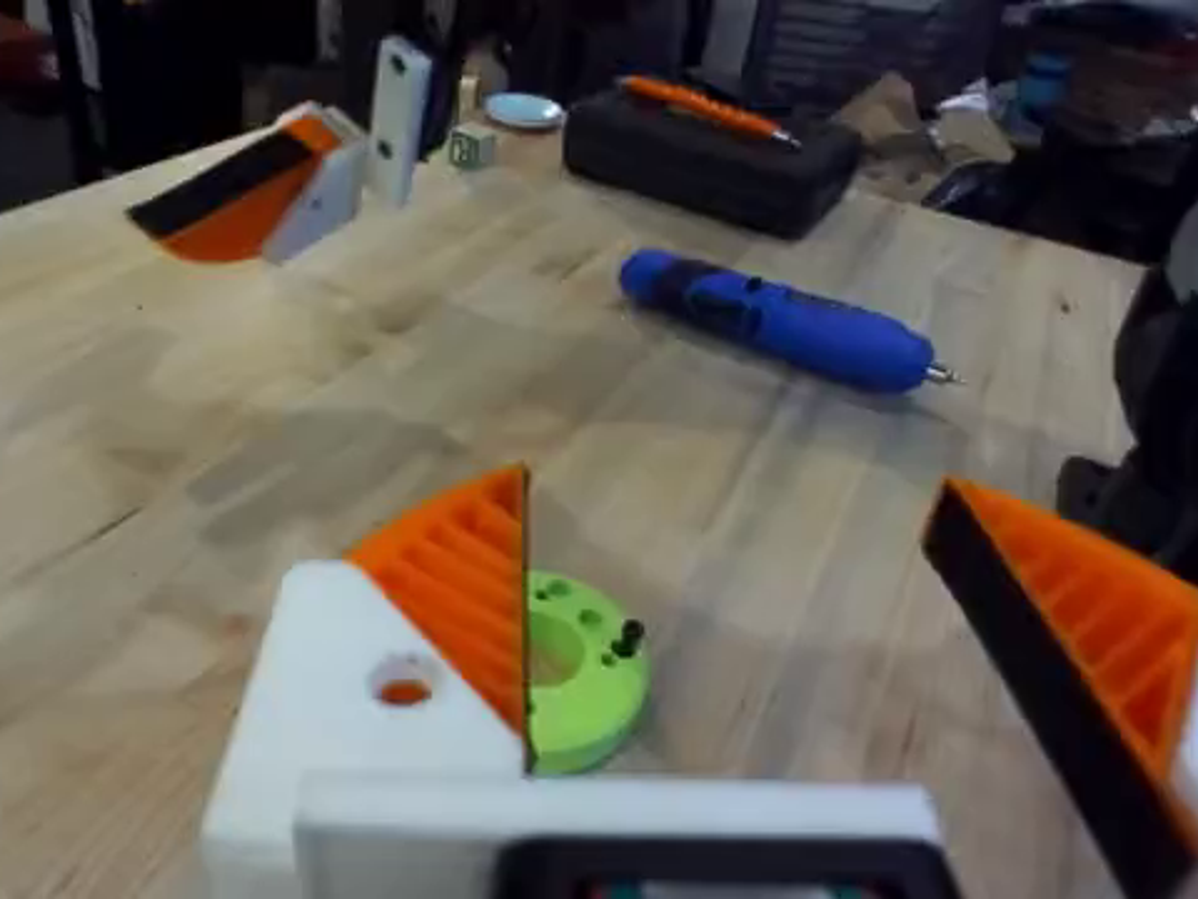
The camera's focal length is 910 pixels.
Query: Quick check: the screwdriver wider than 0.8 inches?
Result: yes
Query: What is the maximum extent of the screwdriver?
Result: 8.9 inches
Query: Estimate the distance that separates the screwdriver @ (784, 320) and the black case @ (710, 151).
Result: 9.5 inches
